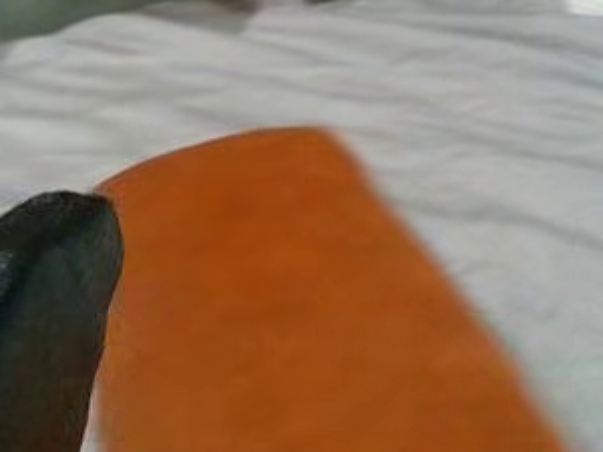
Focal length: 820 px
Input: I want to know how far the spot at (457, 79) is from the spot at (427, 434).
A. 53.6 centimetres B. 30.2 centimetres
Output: A
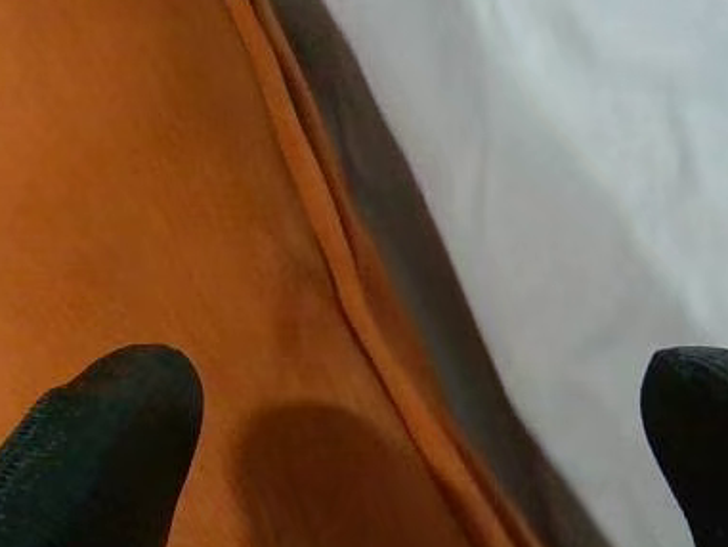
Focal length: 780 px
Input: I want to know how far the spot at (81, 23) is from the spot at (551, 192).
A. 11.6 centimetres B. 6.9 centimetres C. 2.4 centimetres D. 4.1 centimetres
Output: A
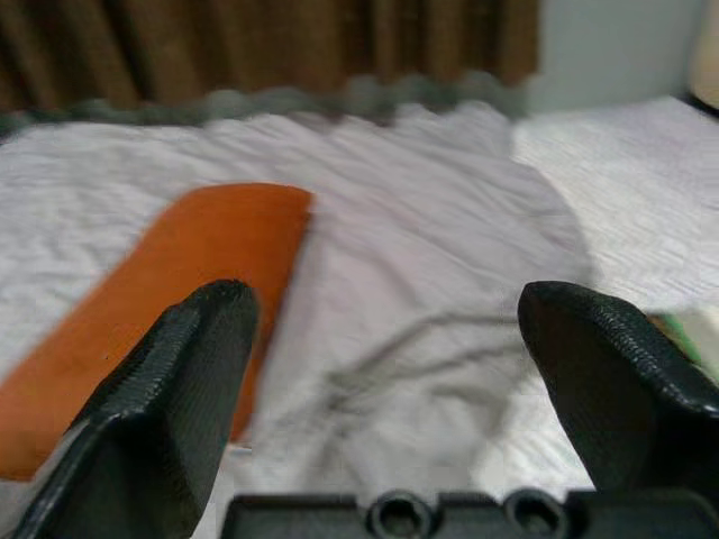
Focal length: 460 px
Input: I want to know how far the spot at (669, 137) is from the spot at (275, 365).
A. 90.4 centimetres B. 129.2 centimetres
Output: A
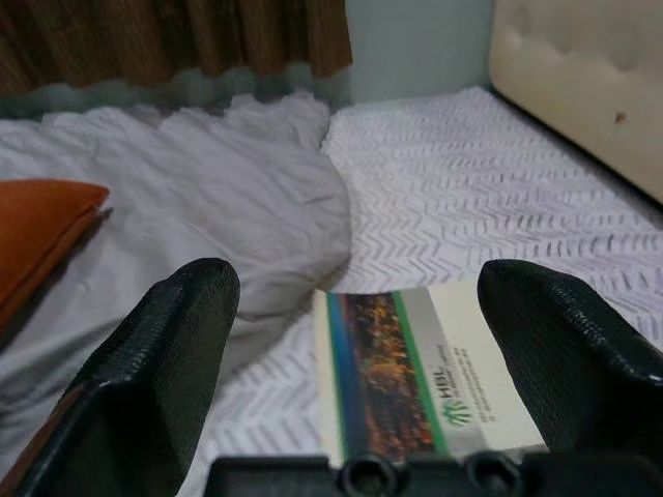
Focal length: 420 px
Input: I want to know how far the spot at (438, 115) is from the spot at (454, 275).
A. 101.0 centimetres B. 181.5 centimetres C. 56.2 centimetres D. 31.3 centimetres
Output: C
